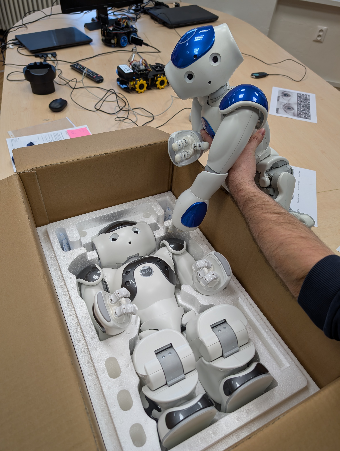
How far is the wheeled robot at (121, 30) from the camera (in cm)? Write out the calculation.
Endpoints: (100, 32), (137, 31)
True size ≈ 21.2 cm
Size in pixels = √((137 − 100)² + (32 − 31)²) = 37 px
Focal length ≈ 310 px
Depth = focal length × true size / size in pixels = 310 × 21.2 / 37 = 177.6 cm
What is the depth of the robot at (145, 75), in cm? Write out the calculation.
Endpoints: (116, 80), (164, 71)
True size ≈ 22.7 cm
Size in pixels = √((164 − 116)² + (80 − 71)²) = 49 px
Depth = focal length × true size / size in pixels = 310 × 22.7 / 49 = 143.6 cm
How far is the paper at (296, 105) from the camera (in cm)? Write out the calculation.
Endpoints: (270, 100), (316, 108)
True size ≈ 22.0 cm
Size in pixels = √((316 − 270)² + (108 − 100)²) = 47 px
Depth = focal length × true size / size in pixels = 310 × 22.0 / 47 = 145.1 cm
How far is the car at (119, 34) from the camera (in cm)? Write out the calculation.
Endpoints: (100, 32), (136, 32)
True size ≈ 21.1 cm
Size in pixels = 136 − 100 = 36 px
Depth = focal length × true size / size in pixels = 310 × 21.1 / 36 = 181.7 cm
